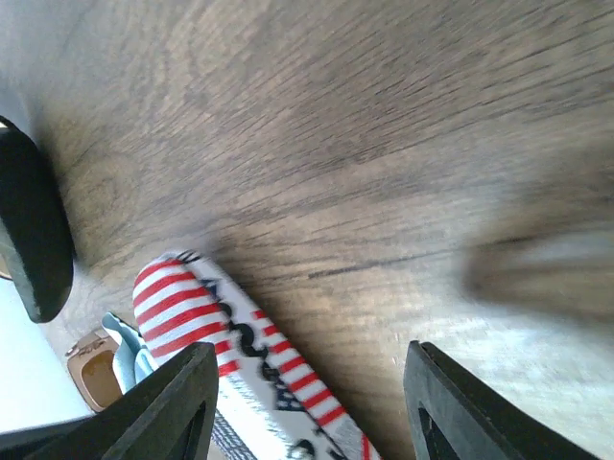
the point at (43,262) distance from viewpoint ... 275 millimetres
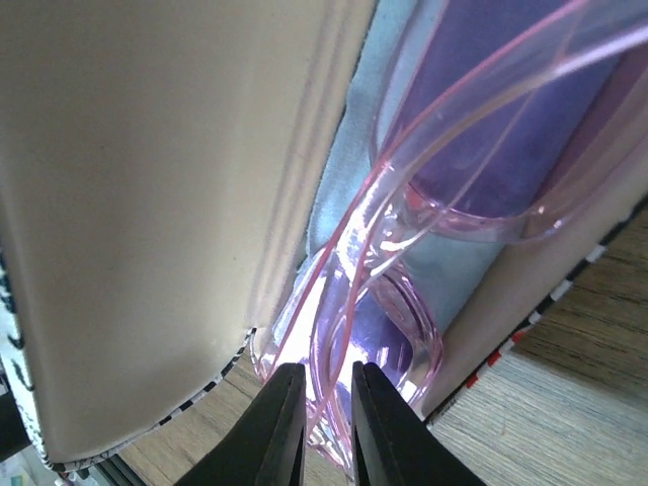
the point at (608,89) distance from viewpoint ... 73 millimetres
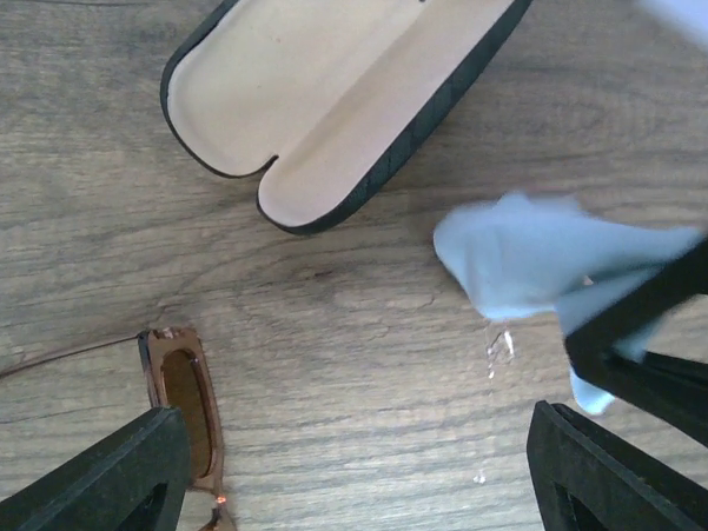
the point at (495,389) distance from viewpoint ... 216 millimetres
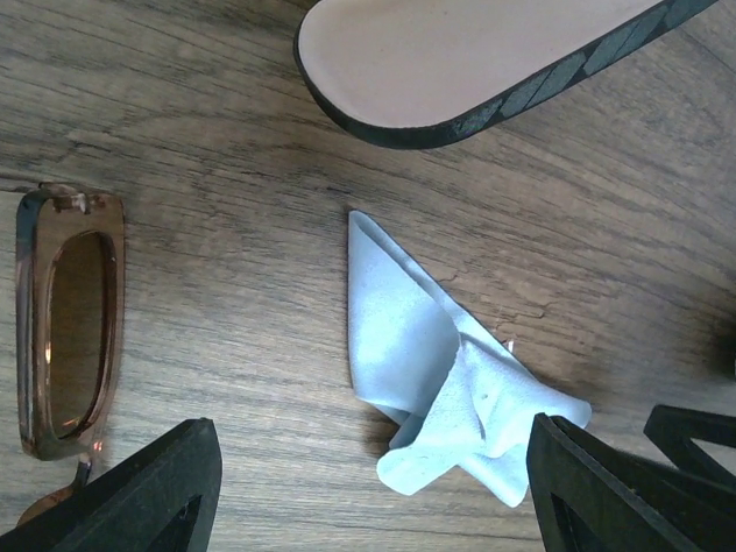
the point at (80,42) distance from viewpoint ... 118 millimetres
